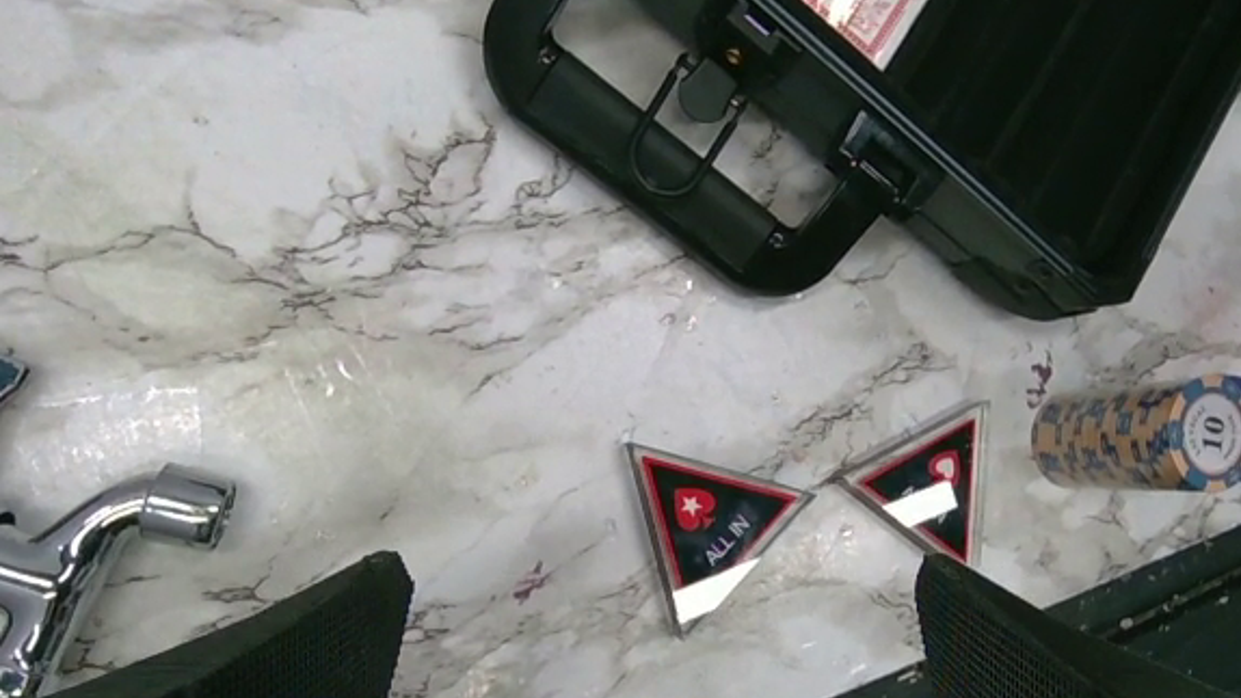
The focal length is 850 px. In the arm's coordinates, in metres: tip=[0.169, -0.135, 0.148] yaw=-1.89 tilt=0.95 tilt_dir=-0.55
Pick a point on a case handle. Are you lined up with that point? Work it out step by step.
Case handle: pixel (550, 91)
Going straight down, the gripper lands at: (549, 538)
Gap right in the picture ≈ -0.004 m
Gap up in the picture ≈ 0.142 m
Picture right, in the arm's axes = (cos(yaw), sin(yaw)) = (cos(-1.89), sin(-1.89)) = (-0.314, -0.949)
Picture up, in the arm's axes = (-sin(yaw), cos(yaw)) = (0.949, -0.314)
Move = gap right · picture right + gap up · picture up = -0.004 · (-0.314, -0.949) + 0.142 · (0.949, -0.314) = (0.136, -0.041) m
New position = tip + move = (0.169, -0.135) + (0.136, -0.041) = (0.305, -0.176) m
Distance to move = √(0.136² + (-0.041)²) = 0.142 m
Lined up (within 0.02 m)? 0.142 ≥ 0.02, so no
